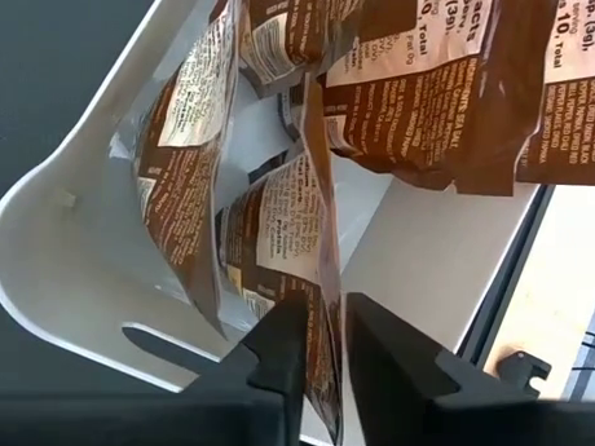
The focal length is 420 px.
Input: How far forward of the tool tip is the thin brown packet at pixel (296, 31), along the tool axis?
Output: About 0.040 m.
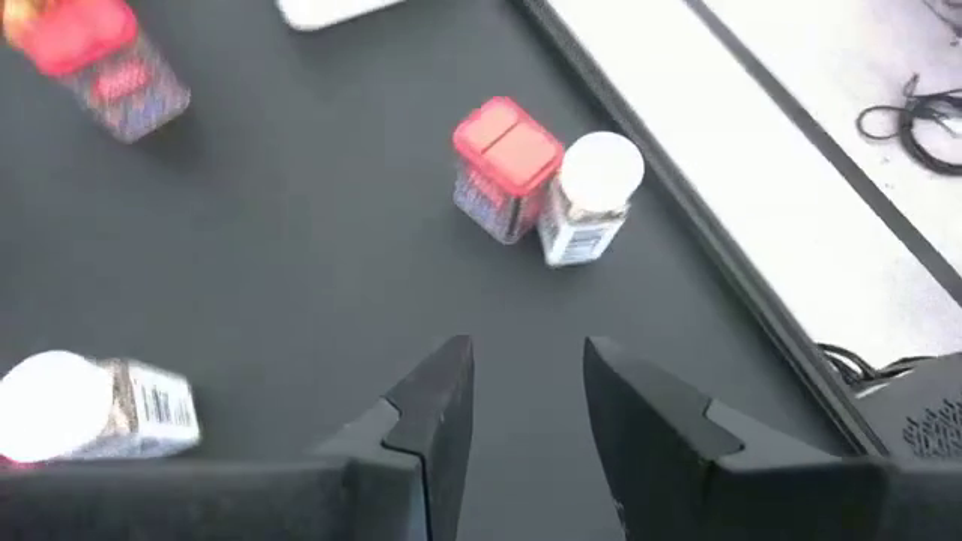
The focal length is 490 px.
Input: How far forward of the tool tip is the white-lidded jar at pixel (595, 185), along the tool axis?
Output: About 0.190 m.
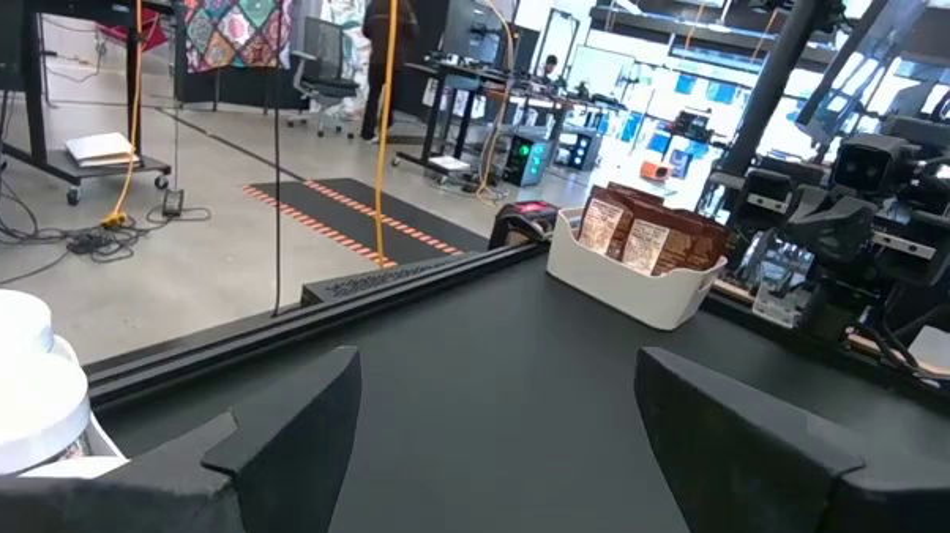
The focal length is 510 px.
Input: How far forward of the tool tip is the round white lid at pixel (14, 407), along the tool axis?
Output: About 0.027 m.
